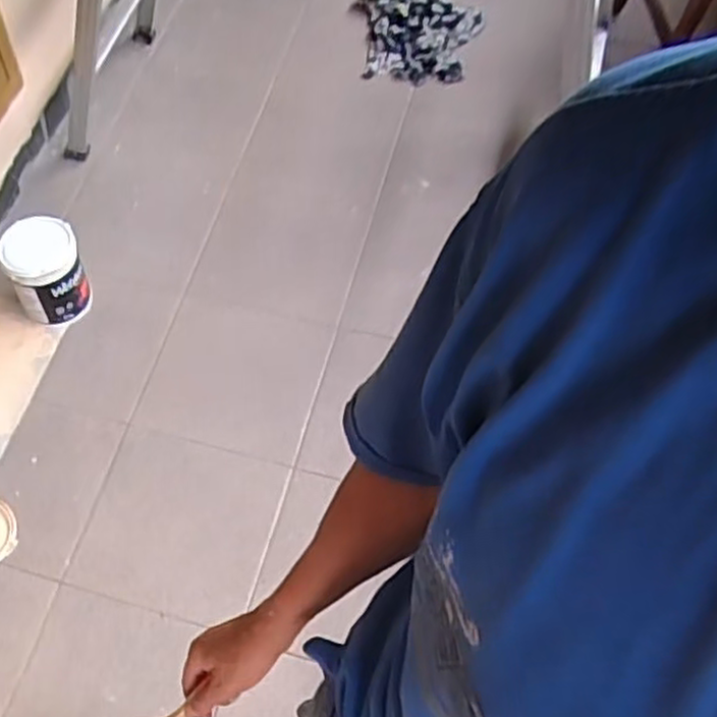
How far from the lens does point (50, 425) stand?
62.79 inches

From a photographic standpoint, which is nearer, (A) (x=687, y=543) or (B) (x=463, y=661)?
(A) (x=687, y=543)

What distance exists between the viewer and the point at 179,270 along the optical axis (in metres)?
1.908

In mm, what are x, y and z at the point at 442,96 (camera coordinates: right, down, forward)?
(198, -683, 2227)

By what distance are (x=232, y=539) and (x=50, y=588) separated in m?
0.396

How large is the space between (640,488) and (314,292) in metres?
1.681

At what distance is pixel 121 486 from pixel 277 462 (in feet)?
1.138

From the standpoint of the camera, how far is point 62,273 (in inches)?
64.68

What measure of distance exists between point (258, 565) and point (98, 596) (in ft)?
1.107

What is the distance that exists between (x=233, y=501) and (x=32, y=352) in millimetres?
622

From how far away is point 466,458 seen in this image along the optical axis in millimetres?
274

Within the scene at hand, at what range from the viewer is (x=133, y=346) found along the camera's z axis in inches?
68.30

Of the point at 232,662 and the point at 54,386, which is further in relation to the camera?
the point at 54,386

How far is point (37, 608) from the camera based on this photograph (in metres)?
1.362

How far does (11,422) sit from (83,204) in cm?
62.0

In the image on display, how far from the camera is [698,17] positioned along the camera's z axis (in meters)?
2.013

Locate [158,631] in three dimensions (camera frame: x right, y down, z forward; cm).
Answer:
(-39.4, 53.8, 134.4)

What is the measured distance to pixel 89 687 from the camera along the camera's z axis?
4.042 feet

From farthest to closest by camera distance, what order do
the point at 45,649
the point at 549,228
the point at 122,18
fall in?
the point at 122,18 → the point at 45,649 → the point at 549,228

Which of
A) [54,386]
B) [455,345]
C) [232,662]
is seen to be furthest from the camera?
[54,386]

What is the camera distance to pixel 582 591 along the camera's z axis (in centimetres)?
23.2

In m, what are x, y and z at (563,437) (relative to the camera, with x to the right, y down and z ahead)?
(0.060, 0.026, 0.236)

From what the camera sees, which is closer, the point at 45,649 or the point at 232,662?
the point at 232,662
